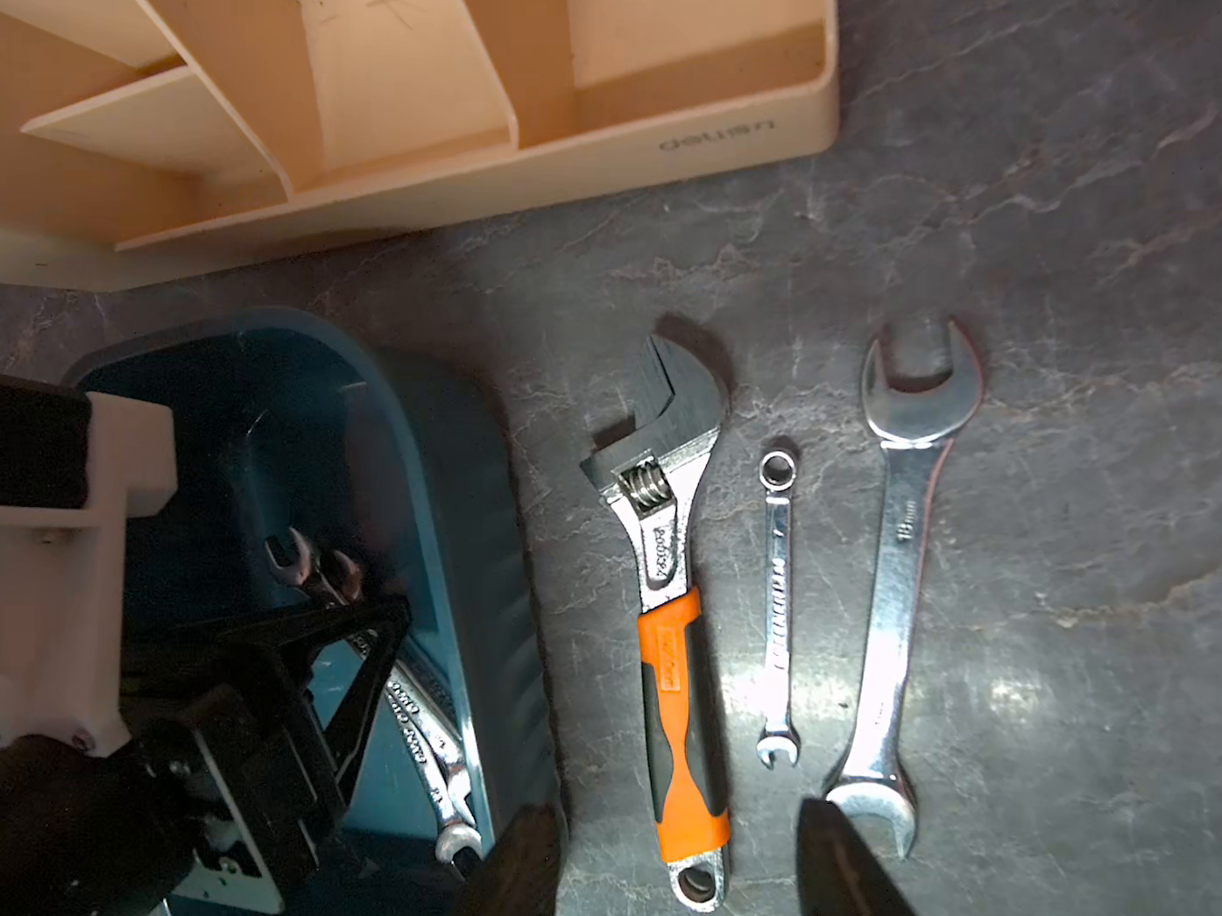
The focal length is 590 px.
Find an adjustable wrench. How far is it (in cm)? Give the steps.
Position in the image: (641, 472)
Opposite edges: (653, 335), (657, 834)
Span in pixels = sqrt((657 - 653)**2 + (834 - 335)**2) = 499 px
Actual span ~ 17.4 cm
Depth = focal length * actual span / span in pixels = 590 * 17.4 / 499 = 20.6 cm
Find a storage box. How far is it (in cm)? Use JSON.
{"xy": [104, 139], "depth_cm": 19.4}
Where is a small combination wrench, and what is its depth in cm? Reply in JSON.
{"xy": [426, 727], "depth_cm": 26.5}
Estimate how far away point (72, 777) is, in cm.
15.0
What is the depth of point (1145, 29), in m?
0.156
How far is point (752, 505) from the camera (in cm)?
20.9
